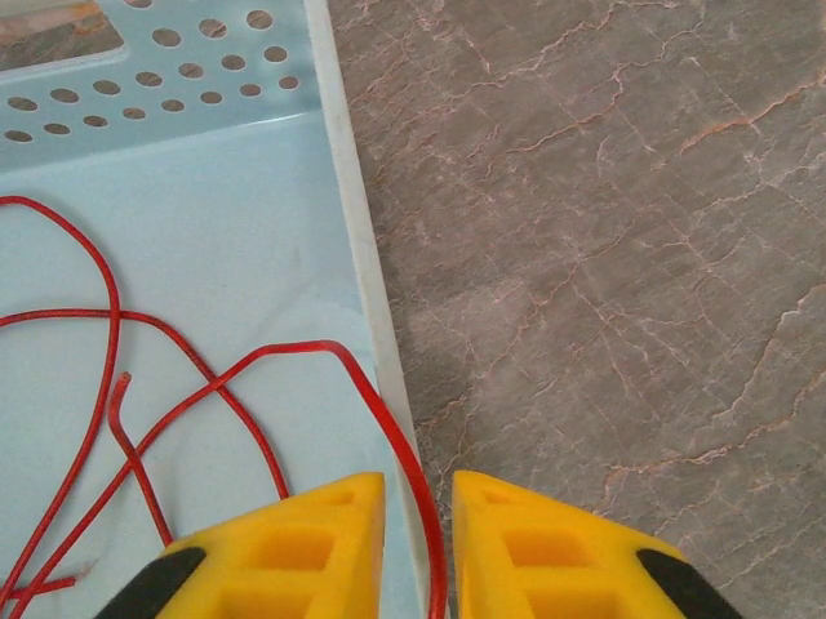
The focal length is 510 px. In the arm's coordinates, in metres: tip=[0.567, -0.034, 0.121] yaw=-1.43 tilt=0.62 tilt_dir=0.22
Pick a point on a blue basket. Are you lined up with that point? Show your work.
Blue basket: at (194, 145)
Going straight down, the gripper lands at: (434, 440)
Offset right in the picture ≈ -0.096 m
Offset up in the picture ≈ 0.117 m
Picture right, in the arm's axes = (cos(yaw), sin(yaw)) = (cos(-1.43), sin(-1.43)) = (0.140, -0.990)
Picture up, in the arm's axes = (-sin(yaw), cos(yaw)) = (0.990, 0.140)
Move = offset right × picture right + offset up × picture up = -0.096 × (0.140, -0.990) + 0.117 × (0.990, 0.140) = (0.102, 0.111) m
New position = tip + move = (0.567, -0.034) + (0.102, 0.111) = (0.669, 0.077) m
Distance to move = √(0.102² + 0.111²) = 0.151 m
Lined up (within 0.02 m)? 0.151 ≥ 0.02, so no
